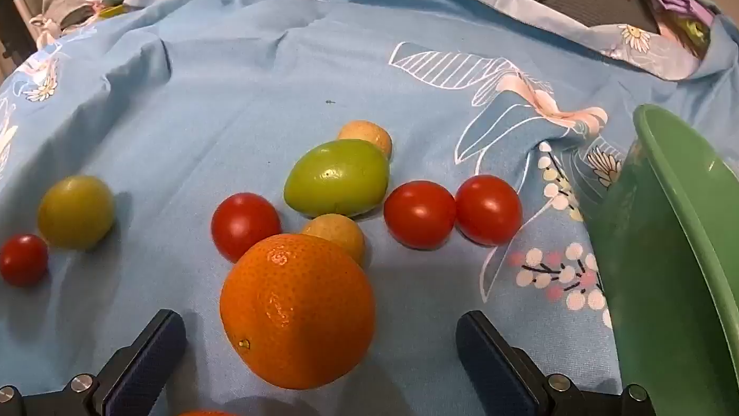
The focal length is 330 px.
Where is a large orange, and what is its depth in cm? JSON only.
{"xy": [296, 309], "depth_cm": 7.8}
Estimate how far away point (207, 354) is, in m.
0.104
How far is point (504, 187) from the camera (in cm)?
12.3
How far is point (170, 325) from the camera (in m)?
0.097
